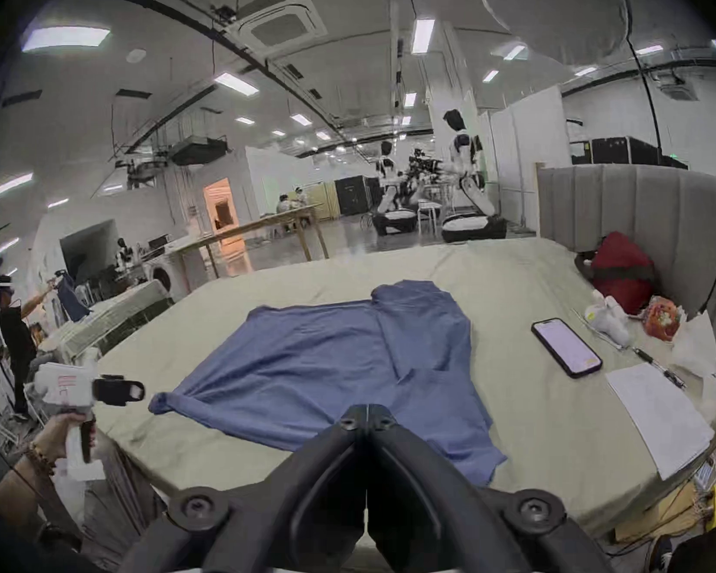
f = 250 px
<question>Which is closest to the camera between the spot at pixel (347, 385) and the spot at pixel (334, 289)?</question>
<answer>the spot at pixel (347, 385)</answer>
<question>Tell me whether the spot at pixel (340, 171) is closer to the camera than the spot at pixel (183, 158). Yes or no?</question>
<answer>no</answer>
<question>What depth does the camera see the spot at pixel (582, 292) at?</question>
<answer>47.0 centimeters</answer>
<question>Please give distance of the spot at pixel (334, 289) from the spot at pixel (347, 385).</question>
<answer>47.8 centimeters</answer>
